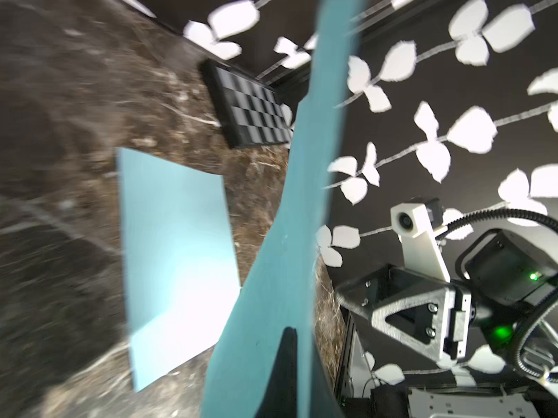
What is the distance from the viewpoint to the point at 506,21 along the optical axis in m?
0.510

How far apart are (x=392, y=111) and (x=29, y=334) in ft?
2.477

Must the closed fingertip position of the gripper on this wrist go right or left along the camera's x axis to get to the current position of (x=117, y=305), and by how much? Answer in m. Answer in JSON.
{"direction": "left", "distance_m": 0.143}

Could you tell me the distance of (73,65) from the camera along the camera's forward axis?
0.231 m

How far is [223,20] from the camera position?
1.402ft

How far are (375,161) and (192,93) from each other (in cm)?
52.4

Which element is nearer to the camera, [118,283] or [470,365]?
[118,283]

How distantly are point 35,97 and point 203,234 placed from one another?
19.1cm

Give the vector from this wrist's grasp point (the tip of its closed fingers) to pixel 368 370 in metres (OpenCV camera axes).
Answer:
(0.298, 0.463, 0.693)

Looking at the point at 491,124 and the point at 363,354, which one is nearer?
the point at 491,124

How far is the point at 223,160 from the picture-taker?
399 mm

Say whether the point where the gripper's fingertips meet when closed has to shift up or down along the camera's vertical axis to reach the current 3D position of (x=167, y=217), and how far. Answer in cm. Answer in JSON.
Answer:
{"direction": "up", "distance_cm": 3.9}

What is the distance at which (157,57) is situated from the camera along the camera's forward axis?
329mm

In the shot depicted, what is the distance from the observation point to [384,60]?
62.2 centimetres

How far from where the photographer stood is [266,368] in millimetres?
119

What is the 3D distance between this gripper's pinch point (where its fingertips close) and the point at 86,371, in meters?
0.180

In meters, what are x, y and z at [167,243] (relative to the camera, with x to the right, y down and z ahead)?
(-0.121, 0.035, 0.267)

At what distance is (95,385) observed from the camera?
0.185 m

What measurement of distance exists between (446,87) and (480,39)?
117 mm

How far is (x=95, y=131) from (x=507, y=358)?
1.558ft

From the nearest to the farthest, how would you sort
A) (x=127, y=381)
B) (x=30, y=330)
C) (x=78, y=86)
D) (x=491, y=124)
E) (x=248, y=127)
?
(x=30, y=330), (x=127, y=381), (x=78, y=86), (x=248, y=127), (x=491, y=124)

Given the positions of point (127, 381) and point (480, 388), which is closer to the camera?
point (127, 381)

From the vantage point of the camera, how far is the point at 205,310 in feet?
0.939

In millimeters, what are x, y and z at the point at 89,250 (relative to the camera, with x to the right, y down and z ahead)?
(-155, 32, 204)

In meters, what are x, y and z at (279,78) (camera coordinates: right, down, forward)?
(0.005, -0.374, 0.711)

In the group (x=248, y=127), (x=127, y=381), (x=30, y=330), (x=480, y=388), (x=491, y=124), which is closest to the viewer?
(x=30, y=330)

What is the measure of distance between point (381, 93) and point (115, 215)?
680 mm
